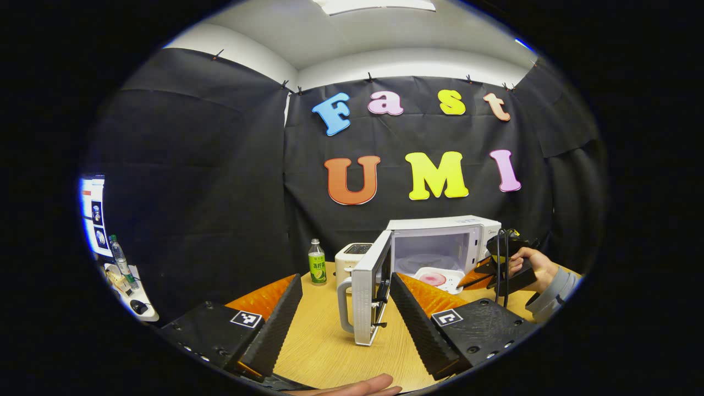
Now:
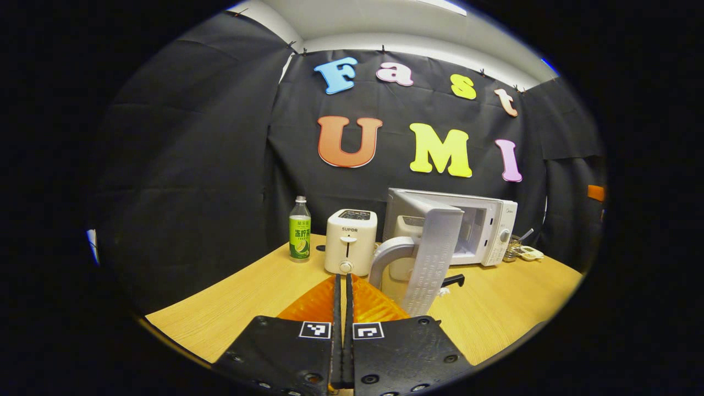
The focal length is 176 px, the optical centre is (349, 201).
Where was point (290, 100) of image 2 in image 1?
[297, 146]
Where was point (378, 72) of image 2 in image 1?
[370, 105]
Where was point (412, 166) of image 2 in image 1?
[411, 195]
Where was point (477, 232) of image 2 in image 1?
[464, 252]
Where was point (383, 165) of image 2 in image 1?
[386, 198]
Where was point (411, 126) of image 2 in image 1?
[407, 157]
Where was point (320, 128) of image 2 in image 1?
[327, 171]
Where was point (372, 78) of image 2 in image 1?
[365, 113]
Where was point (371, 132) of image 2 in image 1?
[371, 170]
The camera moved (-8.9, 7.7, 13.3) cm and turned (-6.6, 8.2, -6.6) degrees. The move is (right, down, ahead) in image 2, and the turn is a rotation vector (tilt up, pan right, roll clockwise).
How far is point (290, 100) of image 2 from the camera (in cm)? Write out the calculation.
In image 1: (297, 146)
Lens distortion: too large to triangulate
Depth by eye ~ 77.8 cm
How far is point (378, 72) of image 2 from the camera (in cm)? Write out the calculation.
In image 1: (370, 105)
Lens distortion: too large to triangulate
Depth by eye ~ 75.1 cm
